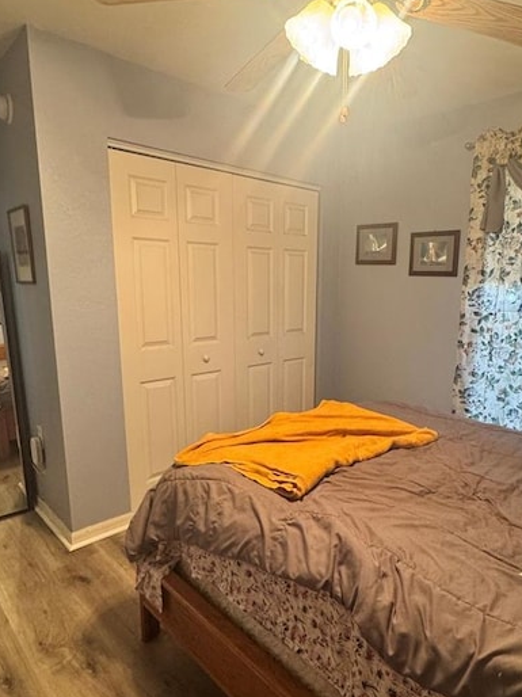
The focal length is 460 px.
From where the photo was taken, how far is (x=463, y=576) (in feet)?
3.18

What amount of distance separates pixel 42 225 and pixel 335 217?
2053 mm

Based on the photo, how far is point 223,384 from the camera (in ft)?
9.92

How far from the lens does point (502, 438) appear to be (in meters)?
1.90

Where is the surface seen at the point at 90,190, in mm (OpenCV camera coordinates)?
(-804, -759, 2382)

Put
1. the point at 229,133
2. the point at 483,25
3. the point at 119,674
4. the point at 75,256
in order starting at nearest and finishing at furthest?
the point at 483,25, the point at 119,674, the point at 75,256, the point at 229,133

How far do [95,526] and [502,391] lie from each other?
7.97 feet

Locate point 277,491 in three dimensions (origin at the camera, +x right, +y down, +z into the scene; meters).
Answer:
(0.06, 0.45, 1.42)

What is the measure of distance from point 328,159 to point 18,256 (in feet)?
6.92

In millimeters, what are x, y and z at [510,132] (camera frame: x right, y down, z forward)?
(1440, -1234, 2499)

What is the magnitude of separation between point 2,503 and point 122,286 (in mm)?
1467

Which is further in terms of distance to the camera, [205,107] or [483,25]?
[205,107]

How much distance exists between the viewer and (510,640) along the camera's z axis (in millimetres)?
789

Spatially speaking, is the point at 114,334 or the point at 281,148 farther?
the point at 281,148

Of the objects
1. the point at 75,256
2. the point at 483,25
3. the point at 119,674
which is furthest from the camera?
the point at 75,256

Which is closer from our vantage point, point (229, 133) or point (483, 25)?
point (483, 25)

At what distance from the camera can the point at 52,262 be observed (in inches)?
90.6

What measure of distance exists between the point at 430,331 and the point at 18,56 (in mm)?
2659

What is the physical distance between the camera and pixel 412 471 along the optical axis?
160 centimetres

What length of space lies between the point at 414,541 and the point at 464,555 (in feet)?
0.41

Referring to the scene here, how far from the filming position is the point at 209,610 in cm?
147

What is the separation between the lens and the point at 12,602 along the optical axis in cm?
207

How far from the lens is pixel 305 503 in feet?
4.46
